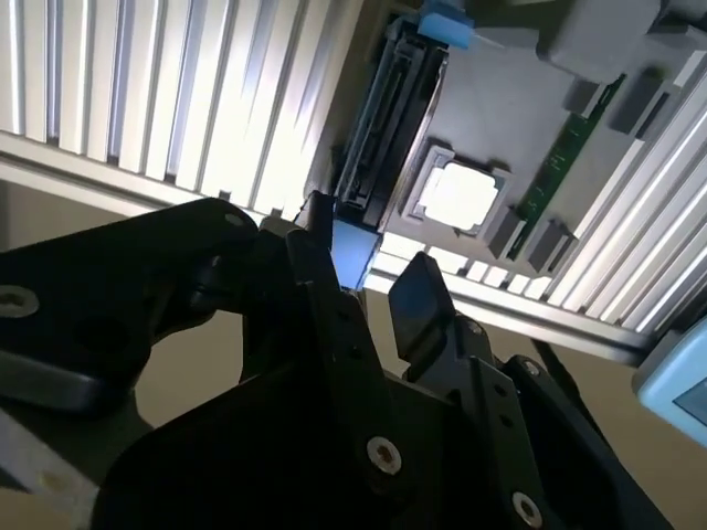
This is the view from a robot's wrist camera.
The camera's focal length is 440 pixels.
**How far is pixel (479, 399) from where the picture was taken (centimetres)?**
8.8 cm

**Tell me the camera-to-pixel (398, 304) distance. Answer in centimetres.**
14.6 cm

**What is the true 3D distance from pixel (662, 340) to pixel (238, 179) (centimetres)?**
38.2 cm

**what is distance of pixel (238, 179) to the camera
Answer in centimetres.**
32.1 cm

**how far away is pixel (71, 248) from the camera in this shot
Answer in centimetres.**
7.8 cm

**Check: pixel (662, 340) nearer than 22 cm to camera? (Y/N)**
N

